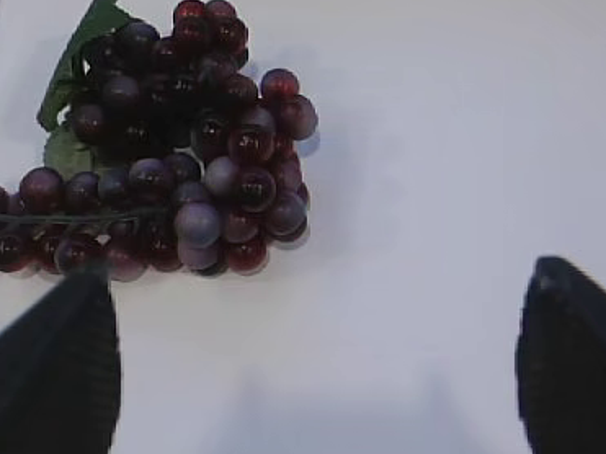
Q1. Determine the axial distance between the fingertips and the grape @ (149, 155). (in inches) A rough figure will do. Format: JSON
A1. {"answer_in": 9}

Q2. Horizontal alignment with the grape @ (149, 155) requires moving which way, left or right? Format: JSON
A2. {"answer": "left"}

